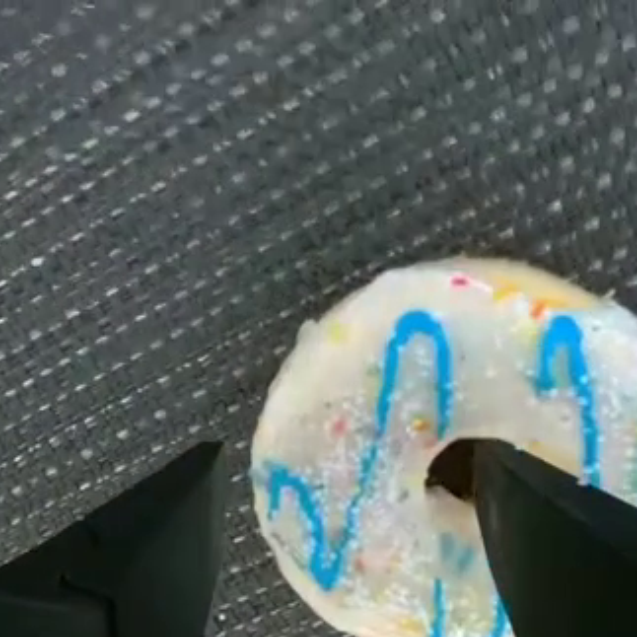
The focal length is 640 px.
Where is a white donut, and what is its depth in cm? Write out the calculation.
Pixel: (470, 348)
Opposite edges: (302, 595), (622, 310)
Size in the image = √((622 - 302)² + (595 - 310)²) = 429 px
Physical size ≈ 7.8 cm
Depth = focal length × physical size / size in the image = 640 × 7.8 / 429 = 11.6 cm
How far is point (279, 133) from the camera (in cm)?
12.9
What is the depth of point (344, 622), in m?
0.123
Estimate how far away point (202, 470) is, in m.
0.091
